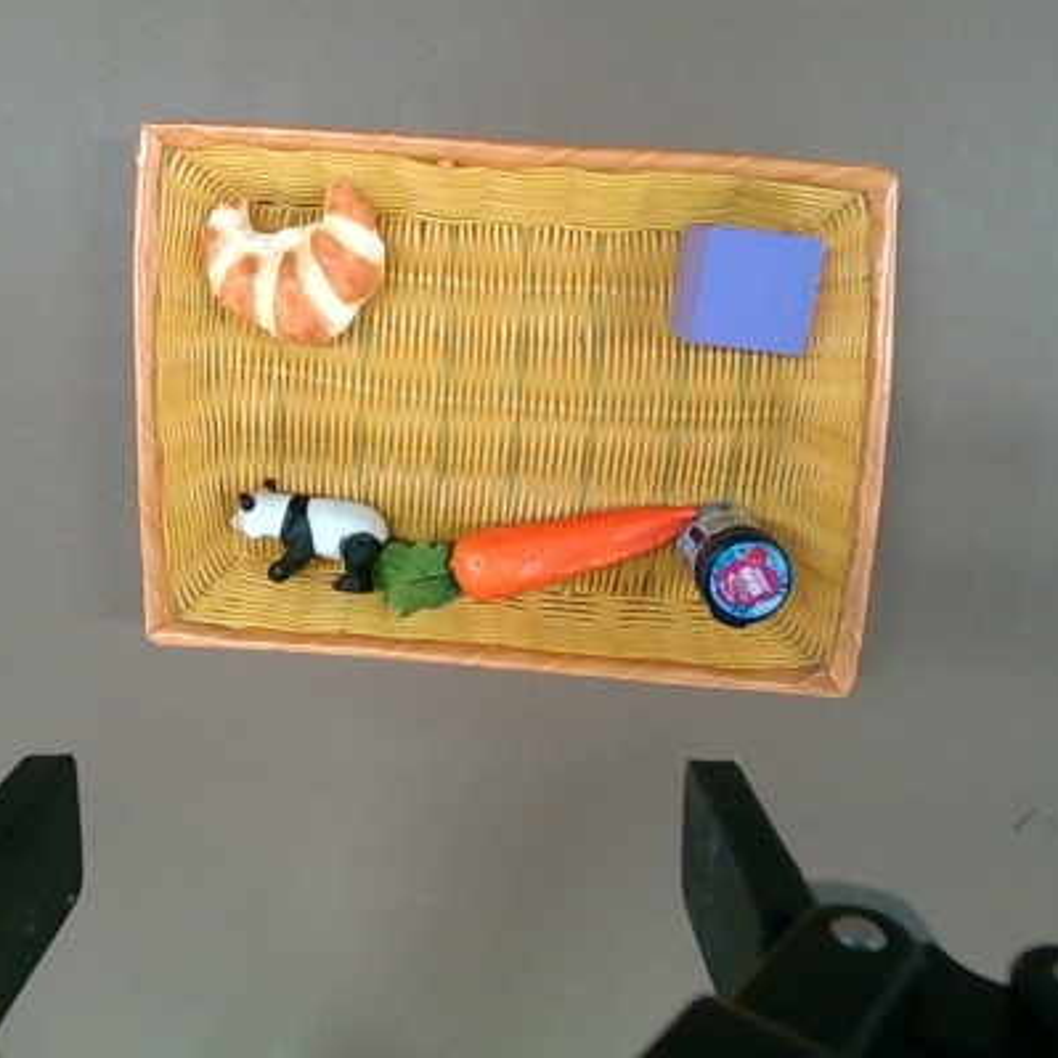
(1) Reading this photo left to right like a line of text, which comes first, the carrot or the croissant? Answer in JSON.
Solution: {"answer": "the croissant"}
(2) A person stands across from the camera looking straight at it. To that person, is the purple block at (746, 287) on the right or left side of the croissant? Answer in JSON.
Solution: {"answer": "left"}
(3) From the viewpoint of someone facing the lens, which side is the carrot on when compared to the toy panda, left or right? Answer in JSON.
Solution: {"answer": "left"}
